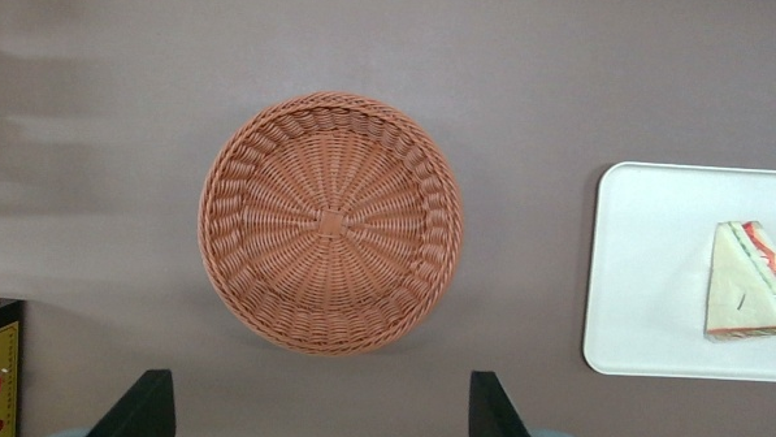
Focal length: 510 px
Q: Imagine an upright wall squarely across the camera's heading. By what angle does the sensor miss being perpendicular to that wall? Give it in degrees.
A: about 6 deg
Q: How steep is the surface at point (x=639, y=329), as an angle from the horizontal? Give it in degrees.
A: about 0 deg
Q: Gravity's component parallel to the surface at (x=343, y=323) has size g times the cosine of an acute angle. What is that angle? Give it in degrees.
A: about 45 deg
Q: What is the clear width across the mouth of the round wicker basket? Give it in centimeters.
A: about 27.5 centimeters
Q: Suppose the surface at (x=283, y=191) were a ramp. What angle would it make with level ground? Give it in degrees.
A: about 3 deg
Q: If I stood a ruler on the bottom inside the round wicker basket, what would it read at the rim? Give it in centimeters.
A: about 4.6 centimeters
